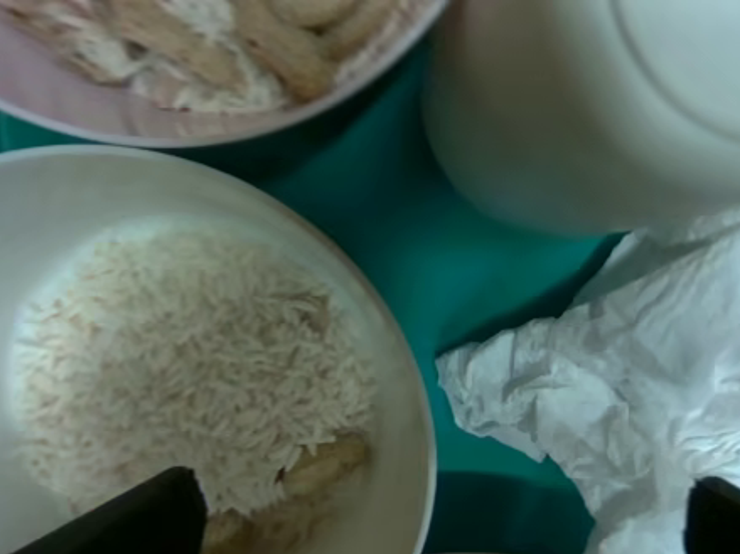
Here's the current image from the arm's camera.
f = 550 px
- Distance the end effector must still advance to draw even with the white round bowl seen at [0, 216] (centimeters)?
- approximately 3.0cm
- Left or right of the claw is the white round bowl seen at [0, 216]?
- left
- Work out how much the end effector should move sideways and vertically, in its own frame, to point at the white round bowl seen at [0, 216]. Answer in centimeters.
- left by 8.5cm, up by 4.2cm
